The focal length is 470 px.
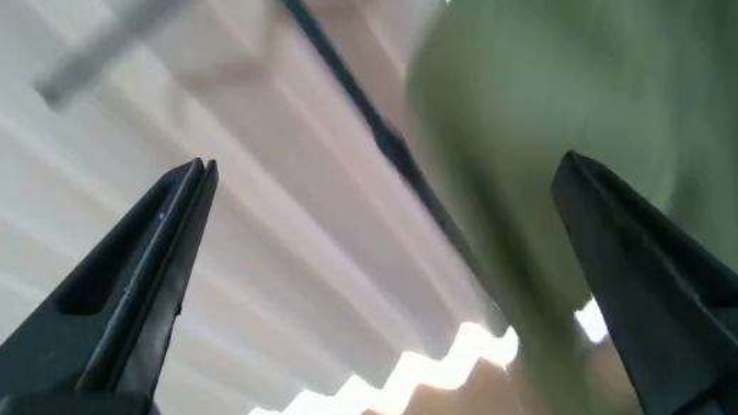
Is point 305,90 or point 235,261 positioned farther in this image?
point 235,261

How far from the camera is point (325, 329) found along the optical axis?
3.827 ft

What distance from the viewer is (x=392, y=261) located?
40.40 inches

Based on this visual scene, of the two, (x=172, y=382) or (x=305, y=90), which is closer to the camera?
(x=305, y=90)

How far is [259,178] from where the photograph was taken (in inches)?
32.03

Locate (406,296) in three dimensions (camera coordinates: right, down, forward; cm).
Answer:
(8.6, 20.8, 110.9)

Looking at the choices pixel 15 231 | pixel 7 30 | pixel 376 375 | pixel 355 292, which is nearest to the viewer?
pixel 7 30

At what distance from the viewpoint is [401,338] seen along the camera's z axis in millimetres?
1227

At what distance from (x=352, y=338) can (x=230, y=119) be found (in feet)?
2.284

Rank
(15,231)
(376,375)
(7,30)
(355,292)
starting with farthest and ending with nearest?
1. (376,375)
2. (355,292)
3. (15,231)
4. (7,30)

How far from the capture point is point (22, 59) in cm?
64.1

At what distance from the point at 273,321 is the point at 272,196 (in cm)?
39.6

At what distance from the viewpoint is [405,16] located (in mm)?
680

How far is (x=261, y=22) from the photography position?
64.1 cm

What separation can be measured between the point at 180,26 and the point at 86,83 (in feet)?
0.615

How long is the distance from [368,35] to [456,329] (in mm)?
833

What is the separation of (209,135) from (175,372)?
73.9cm

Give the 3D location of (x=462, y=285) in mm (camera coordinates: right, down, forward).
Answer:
(210, 176, 1079)

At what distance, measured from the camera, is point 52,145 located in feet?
2.414

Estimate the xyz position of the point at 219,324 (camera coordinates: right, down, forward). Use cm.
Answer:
(-35.4, 27.4, 109.6)

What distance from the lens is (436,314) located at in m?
1.183

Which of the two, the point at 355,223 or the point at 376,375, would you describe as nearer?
the point at 355,223

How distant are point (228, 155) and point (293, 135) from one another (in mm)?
116
